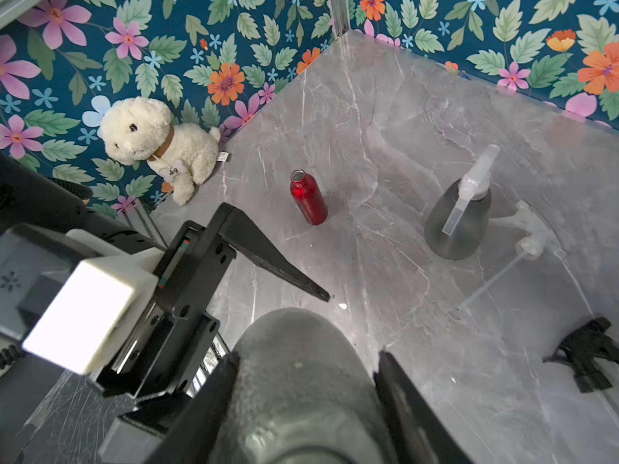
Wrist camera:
Prompt: How far away from the viewer does the red bottle sit?
Response: roughly 463 mm

Prompt: From the jaws, how far left or right is the red bottle?
Response: right: 13 mm

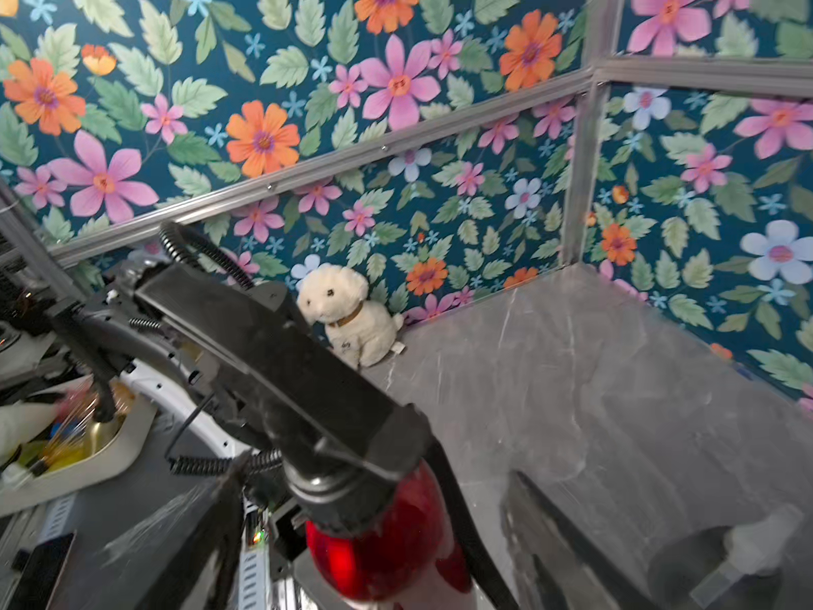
Prompt: How far away from the viewer does the whitish spray nozzle at (756, 533) sit?
Response: roughly 268 mm

Prompt: From the jaws, how far left or right is the whitish spray nozzle at (756, 533)?
Response: right: 307 mm

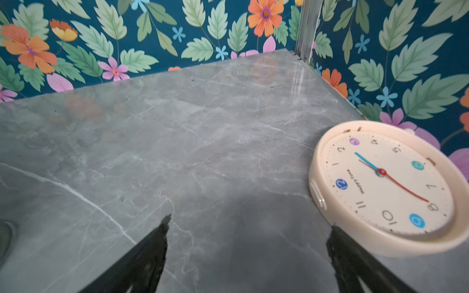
Prompt: How far away from the viewer does the cream clock sit?
Response: roughly 154 mm

Prompt: From the jaws, how far left or right is the cream clock?
Response: right: 133 mm

